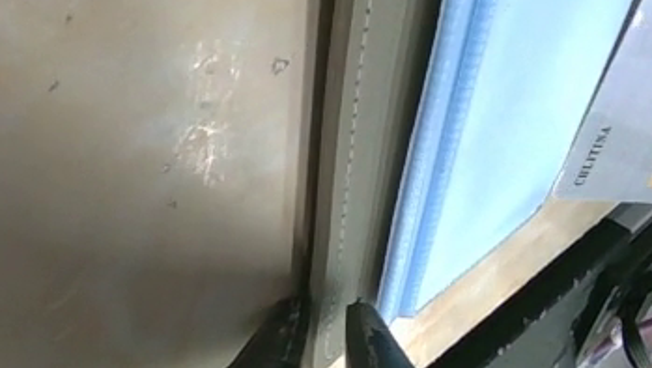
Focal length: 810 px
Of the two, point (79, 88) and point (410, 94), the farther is point (410, 94).
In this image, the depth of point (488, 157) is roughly 5.7 inches.
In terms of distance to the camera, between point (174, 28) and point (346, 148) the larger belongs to point (346, 148).
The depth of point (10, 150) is 3.2 inches.
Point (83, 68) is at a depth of 3.2 inches.
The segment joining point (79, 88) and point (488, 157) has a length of 3.2 inches.
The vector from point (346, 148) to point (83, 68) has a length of 1.9 inches.
